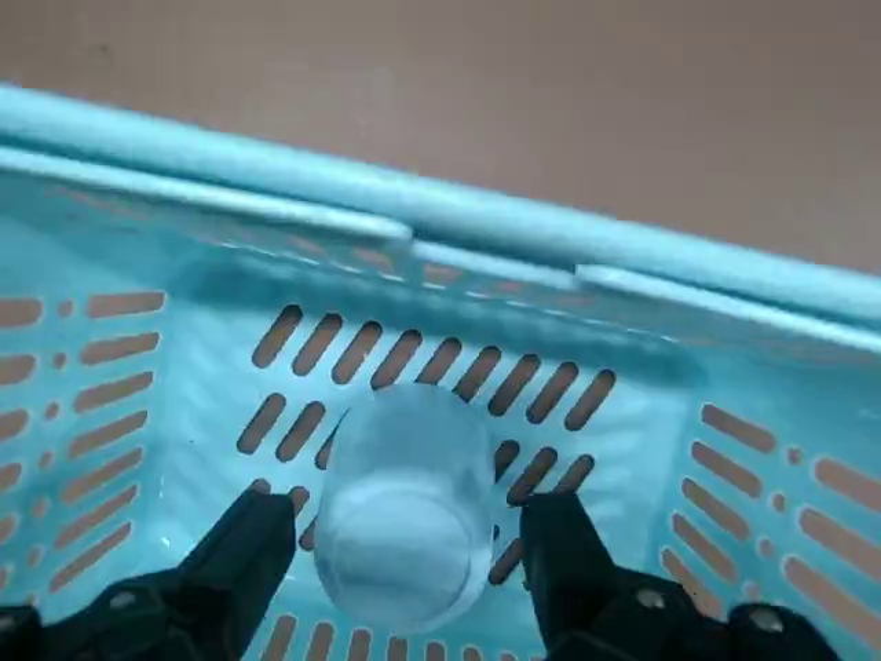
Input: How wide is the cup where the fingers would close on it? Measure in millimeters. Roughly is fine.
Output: 57
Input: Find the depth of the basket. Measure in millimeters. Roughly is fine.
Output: 90
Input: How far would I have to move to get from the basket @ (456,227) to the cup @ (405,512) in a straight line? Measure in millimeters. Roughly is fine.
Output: 99
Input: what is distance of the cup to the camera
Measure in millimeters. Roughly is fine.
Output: 158
